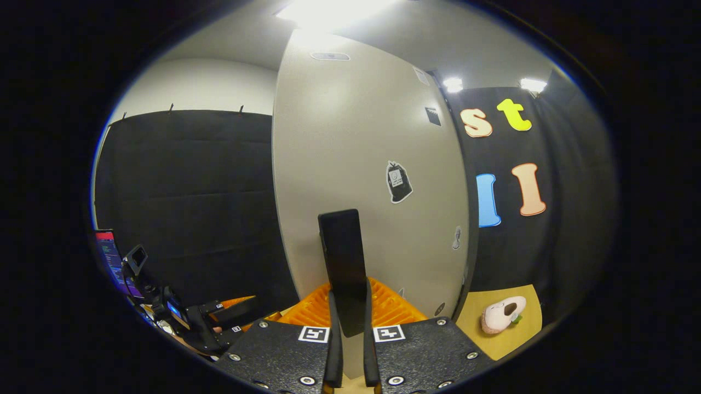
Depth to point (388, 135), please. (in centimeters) 18.2
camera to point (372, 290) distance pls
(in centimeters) 11.9
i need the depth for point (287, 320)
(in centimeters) 7.5
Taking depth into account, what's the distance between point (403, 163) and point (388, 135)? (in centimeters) 4.0
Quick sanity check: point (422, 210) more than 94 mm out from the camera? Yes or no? Yes
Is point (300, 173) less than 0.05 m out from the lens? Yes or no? No
